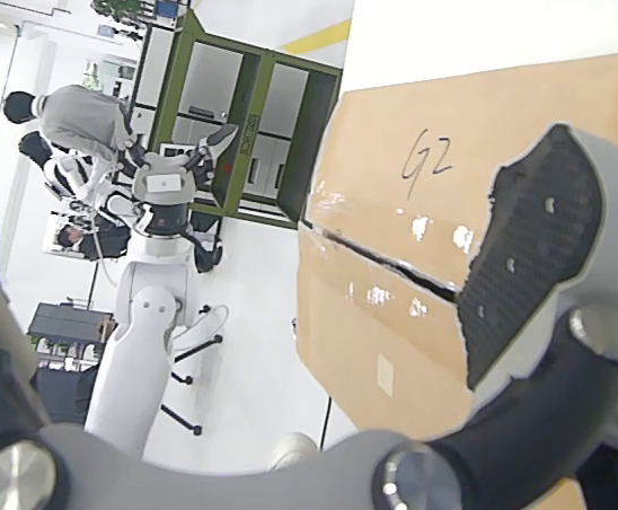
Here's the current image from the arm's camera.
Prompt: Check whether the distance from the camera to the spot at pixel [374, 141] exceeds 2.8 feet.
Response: no

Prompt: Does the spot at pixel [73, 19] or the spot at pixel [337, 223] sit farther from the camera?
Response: the spot at pixel [73, 19]

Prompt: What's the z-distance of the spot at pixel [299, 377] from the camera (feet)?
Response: 7.7 feet

